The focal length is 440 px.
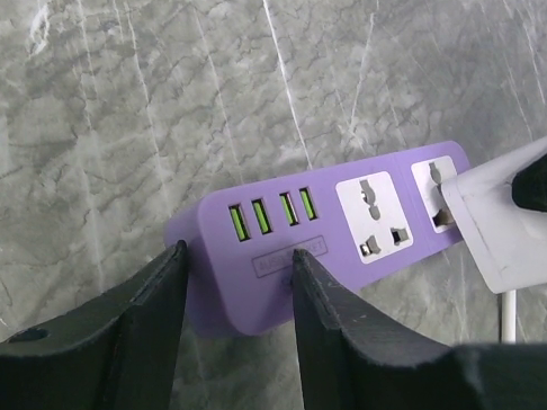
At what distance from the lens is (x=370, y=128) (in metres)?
0.244

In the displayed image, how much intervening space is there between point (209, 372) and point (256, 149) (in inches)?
3.75

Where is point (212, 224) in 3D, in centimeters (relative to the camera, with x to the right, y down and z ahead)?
(-2.0, 0.6, 14.1)

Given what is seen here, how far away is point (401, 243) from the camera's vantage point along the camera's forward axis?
186 millimetres

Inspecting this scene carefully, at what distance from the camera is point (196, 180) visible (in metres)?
0.177

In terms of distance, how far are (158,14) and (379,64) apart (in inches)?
5.40

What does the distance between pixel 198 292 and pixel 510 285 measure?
13.1cm

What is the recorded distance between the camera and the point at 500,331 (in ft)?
0.842

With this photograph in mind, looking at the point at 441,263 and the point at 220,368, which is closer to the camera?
the point at 220,368

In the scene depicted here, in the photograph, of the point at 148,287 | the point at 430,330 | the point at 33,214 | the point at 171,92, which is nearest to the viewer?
the point at 148,287

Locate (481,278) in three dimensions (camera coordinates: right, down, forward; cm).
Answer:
(12.1, 4.3, 26.1)

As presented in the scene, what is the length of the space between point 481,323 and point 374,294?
81 millimetres

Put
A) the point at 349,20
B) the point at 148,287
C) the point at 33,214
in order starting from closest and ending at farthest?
the point at 148,287 → the point at 33,214 → the point at 349,20

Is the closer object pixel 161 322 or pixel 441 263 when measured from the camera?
pixel 161 322

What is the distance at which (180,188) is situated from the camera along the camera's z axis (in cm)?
17.2

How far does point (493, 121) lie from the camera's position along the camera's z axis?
321mm

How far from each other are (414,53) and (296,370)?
21.6 cm

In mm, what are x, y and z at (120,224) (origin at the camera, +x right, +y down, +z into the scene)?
(-55, 7, 155)

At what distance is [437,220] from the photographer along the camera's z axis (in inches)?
7.96

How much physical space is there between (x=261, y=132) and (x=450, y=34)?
20.2cm

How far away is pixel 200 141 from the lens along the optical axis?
0.600 feet

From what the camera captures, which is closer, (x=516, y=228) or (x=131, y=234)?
(x=131, y=234)

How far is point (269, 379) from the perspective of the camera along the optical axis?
0.560 feet
